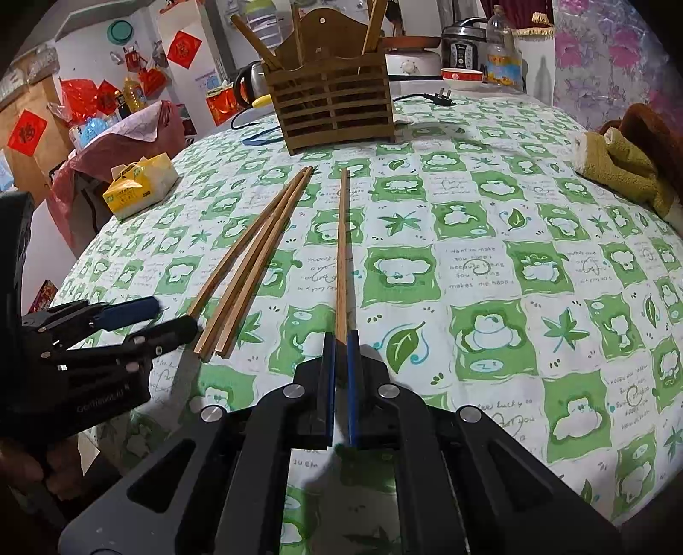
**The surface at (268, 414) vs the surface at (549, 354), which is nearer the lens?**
surface at (268, 414)

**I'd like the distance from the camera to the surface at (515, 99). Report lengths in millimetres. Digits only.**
403

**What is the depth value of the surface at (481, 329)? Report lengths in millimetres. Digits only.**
116

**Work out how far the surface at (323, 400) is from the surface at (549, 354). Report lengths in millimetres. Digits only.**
111

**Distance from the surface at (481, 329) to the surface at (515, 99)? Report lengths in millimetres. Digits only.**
608

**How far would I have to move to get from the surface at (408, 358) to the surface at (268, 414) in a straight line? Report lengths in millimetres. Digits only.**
74

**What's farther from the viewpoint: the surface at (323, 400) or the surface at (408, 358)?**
surface at (408, 358)

